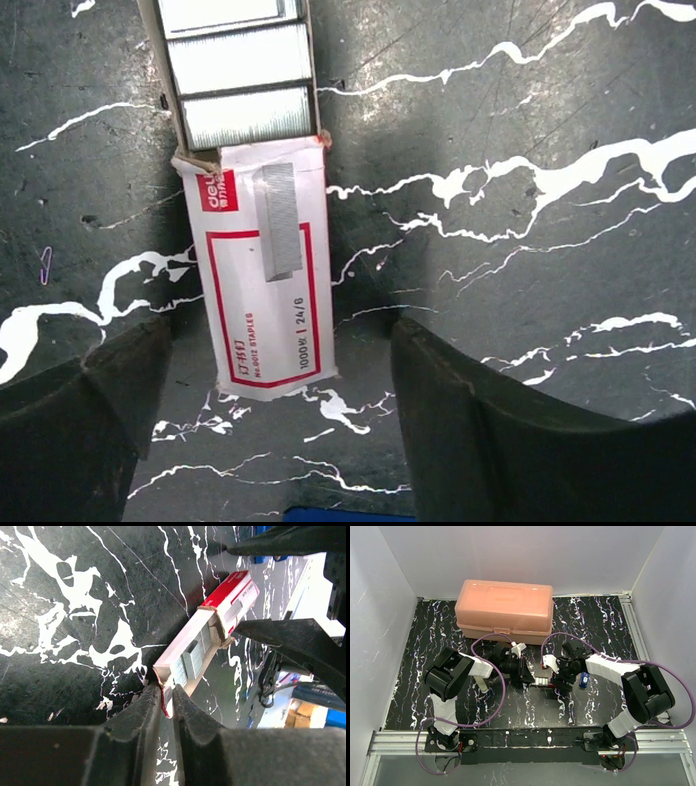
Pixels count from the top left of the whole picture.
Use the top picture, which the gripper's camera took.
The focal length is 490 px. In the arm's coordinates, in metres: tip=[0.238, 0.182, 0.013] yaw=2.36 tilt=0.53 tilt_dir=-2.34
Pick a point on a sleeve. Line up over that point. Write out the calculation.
Sleeve: pixel (269, 298)
Going straight down, the gripper lands at: (276, 326)
Error right in the image ≈ -0.001 m
Error up in the image ≈ 0.018 m
Image right, in the arm's axes = (cos(yaw), sin(yaw)) = (cos(2.36), sin(2.36)) = (-0.710, 0.704)
Image up, in the arm's axes = (-sin(yaw), cos(yaw)) = (-0.704, -0.710)
Move = error right × image right + error up × image up = -0.001 × (-0.710, 0.704) + 0.018 × (-0.704, -0.710) = (-0.012, -0.013) m
Goal = tip + move = (0.238, 0.182) + (-0.012, -0.013) = (0.226, 0.169) m
Length of the move = √((-0.012)² + (-0.013)²) = 0.018 m
Lined up to begin with (within 0.02 m)? 0.018 < 0.02, so yes
